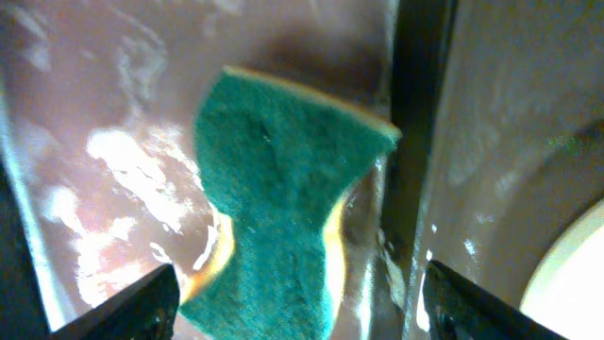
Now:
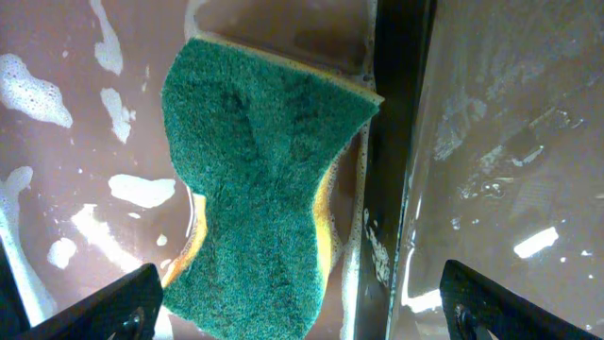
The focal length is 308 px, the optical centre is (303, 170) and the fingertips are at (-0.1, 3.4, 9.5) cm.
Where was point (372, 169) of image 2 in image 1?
[388, 196]
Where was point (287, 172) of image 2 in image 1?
[305, 197]
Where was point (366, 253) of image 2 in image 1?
[381, 274]
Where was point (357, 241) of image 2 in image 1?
[371, 263]
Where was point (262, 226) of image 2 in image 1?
[280, 247]
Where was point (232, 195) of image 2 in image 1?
[255, 216]
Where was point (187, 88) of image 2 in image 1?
[218, 119]
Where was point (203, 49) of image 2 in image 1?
[234, 84]
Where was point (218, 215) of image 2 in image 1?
[241, 235]
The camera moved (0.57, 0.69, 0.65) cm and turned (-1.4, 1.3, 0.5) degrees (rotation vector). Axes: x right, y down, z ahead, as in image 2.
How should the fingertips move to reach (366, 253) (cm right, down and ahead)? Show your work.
Match in image 1: (381, 274)
Lens distortion: small
Without the rotation = (381, 274) rotated by (1.4, -1.3, -0.5) degrees = (374, 264)
Parallax in y = 264 - 253 = 11 px
Pixels from centre = 264 - 170 = 94 px
Depth = (focal length * move down - pixels from centre * move ahead) / parallax = (308 * 0.69 - 94 * 0.65) / 11 = (212.52 - 61.1) / 11 = 151.42 / 11 = 13.8 cm
Right of the camera = (x - centre x) * depth / focal length = (366 - 303) * 13.8 / 308 = 2.8 cm
Down from the camera = (y - centre y) * depth / focal length = (253 - 170) * 13.8 / 308 = 3.7 cm
From the fingertips = (right, down, depth) - fingertips = (2.8, 3.7, 13.8) - (-0.1, 3.4, 9.5) = (2.9, 0.3, 4.3) cm
Between the fingers? no
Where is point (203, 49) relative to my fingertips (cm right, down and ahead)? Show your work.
Match in image 1: (234, 84)
Lens distortion: small
Without the rotation = (234, 84) rotated by (1.4, -1.3, -0.5) degrees = (225, 76)
Parallax in y = 76 - 49 = 27 px
Pixels from centre = 76 - 170 = -94 px
Depth = (focal length * move down - pixels from centre * move ahead) / parallax = (308 * 0.69 - (-94) * 0.65) / 27 = (212.52 - (-61.1)) / 27 = 273.62 / 27 = 10.1 cm
Right of the camera = (x - centre x) * depth / focal length = (203 - 303) * 10.1 / 308 = -3.3 cm
Down from the camera = (y - centre y) * depth / focal length = (49 - 170) * 10.1 / 308 = -4.0 cm
From the fingertips = (right, down, depth) - fingertips = (-3.3, -4.0, 10.1) - (-0.1, 3.4, 9.5) = (-3.2, -7.4, 0.6) cm
Between the fingers? no
